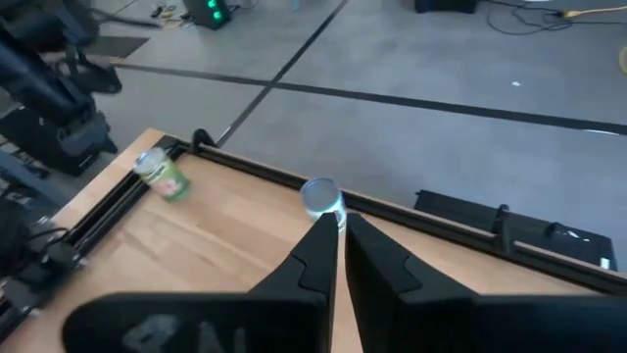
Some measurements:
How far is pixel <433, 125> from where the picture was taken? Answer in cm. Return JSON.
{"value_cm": 180.1}
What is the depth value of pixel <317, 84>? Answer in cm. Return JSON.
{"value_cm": 231.7}
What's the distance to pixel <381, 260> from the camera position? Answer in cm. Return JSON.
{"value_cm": 6.9}
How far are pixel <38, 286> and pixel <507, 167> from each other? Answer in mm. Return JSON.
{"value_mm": 1745}
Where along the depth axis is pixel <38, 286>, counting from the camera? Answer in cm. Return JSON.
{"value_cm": 59.7}
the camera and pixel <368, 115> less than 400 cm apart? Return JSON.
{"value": true}
